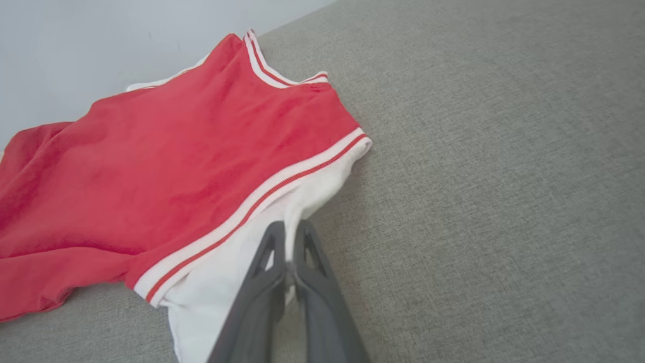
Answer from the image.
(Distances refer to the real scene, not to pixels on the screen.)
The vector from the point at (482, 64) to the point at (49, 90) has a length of 27.5 in.
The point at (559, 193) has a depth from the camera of 6.0 in.
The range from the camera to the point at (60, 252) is 7.9 in.
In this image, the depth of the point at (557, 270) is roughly 5.1 in.
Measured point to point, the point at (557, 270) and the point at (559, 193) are 1.6 in apart.
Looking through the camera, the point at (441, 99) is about 8.2 in away.
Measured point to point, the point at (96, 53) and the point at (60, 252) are 18.9 in apart.
